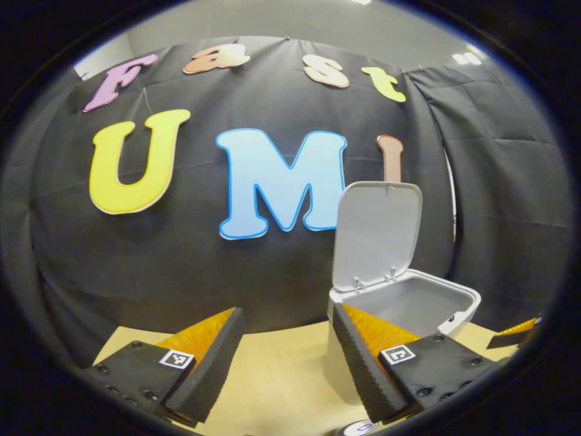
What's the distance to the surface at (202, 171) from the camera position (millimeters)? 462 mm
What's the distance to the surface at (415, 181) from the camera position (millimeters)? 668 mm
What's the distance to the surface at (242, 112) from the camera position (millimeters)? 482 mm
What's the distance to the surface at (199, 189) from the camera position (millimeters)? 462 mm
What's the distance to the surface at (222, 131) from the camera position (millimeters)? 470 mm
What's the distance to the surface at (316, 95) from the camera position (millimeters)? 544 mm
What's the straight distance from the surface at (316, 95) over to the surface at (222, 131) (millimeters)? 358 mm
Based on this photo, what's the distance between the surface at (202, 171) and the surface at (242, 112) (millimeters)? 233 mm
